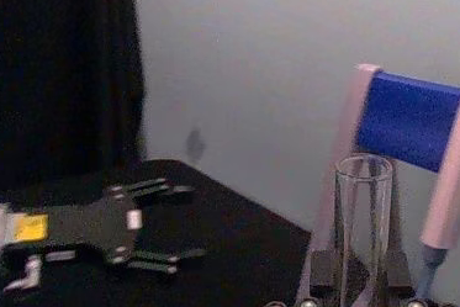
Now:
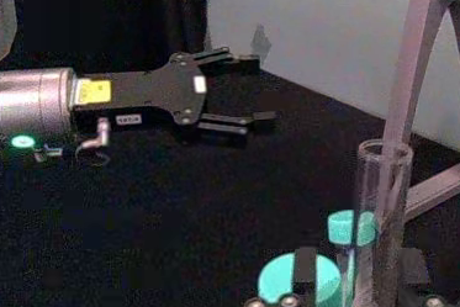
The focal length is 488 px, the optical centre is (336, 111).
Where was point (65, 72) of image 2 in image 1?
[2, 209]
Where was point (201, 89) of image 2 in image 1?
[135, 224]
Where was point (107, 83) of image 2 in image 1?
[43, 219]
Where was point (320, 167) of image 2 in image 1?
[245, 285]
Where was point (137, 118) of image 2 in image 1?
[69, 255]
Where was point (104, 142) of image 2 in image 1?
[35, 282]
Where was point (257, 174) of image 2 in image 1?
[182, 293]
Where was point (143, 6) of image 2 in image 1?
[80, 98]
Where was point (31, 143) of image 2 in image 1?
out of view
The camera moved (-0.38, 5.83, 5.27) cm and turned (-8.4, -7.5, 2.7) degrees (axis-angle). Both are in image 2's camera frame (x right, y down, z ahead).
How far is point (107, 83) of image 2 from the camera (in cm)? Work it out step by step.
Same point in image 1: (43, 219)
Lens distortion: small
With the camera's turn undone = (43, 219) rotated by (8.4, 7.5, -2.7) degrees = (132, 152)
Shift in y = 152 - 83 = 69 px
Pixels from centre = 152 - 111 = 41 px
Depth = (focal length * move down - pixels from centre * move ahead) / shift = (488 * 5.83 - 41 * 5.27) / 69 = (2845.04 - 216.07) / 69 = 2628.97 / 69 = 38.1 cm
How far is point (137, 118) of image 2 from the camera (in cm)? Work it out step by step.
Same point in image 1: (69, 255)
Lens distortion: small
With the camera's turn undone = (69, 255) rotated by (8.4, 7.5, -2.7) degrees = (158, 184)
Shift in y = 184 - 118 = 66 px
Pixels from centre = 184 - 111 = 73 px
Depth = (focal length * move down - pixels from centre * move ahead) / shift = (488 * 5.83 - 73 * 5.27) / 66 = (2845.04 - 384.71) / 66 = 2460.33 / 66 = 37.3 cm
